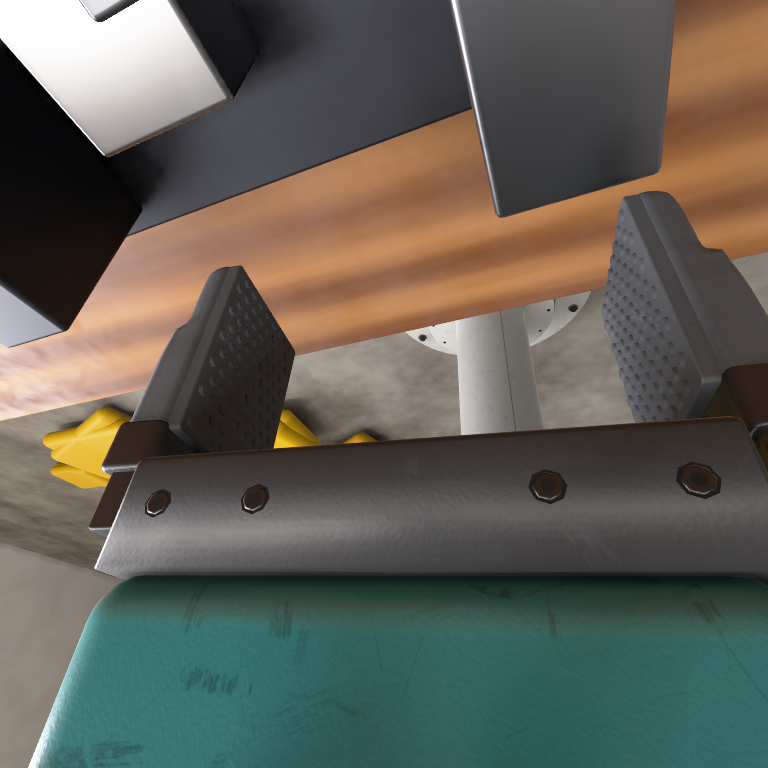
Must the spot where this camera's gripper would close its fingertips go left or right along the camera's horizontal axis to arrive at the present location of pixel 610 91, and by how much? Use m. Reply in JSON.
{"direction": "right", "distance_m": 0.036}

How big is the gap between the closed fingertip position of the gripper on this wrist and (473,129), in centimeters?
11.3

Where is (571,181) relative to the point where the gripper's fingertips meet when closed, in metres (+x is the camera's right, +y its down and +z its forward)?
(0.035, -0.024, -0.015)

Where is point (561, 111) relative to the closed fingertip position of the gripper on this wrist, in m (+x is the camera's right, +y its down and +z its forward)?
(0.027, -0.034, -0.027)

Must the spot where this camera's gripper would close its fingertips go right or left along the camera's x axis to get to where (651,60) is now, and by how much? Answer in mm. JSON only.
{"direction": "right", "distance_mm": 42}

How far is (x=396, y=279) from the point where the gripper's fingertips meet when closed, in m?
0.146

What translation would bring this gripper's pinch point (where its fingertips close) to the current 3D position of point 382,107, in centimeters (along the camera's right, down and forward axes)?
(-1.2, -8.0, 4.8)

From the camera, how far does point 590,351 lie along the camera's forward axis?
1.449 metres

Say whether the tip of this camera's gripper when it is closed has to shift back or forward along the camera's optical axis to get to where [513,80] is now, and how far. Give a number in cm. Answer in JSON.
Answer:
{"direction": "back", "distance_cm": 3.2}

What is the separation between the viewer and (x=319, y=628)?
0.186ft

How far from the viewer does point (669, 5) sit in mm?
85

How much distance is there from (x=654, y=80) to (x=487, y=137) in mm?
35

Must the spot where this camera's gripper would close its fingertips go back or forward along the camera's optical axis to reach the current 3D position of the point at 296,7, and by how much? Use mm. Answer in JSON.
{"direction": "forward", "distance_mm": 25}

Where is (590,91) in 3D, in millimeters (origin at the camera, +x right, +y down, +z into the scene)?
(44, -62, 97)

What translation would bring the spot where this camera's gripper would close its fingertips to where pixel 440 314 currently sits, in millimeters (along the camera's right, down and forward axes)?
(24, -18, 163)

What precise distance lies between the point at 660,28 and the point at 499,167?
0.124 ft

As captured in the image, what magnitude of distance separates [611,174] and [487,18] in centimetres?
4.7

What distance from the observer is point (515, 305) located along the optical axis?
0.921 feet

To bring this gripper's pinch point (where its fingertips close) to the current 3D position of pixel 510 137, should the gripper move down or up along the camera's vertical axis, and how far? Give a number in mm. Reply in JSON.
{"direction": "up", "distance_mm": 31}

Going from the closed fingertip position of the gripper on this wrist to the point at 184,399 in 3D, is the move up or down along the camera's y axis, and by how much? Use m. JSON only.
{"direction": "down", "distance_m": 0.030}
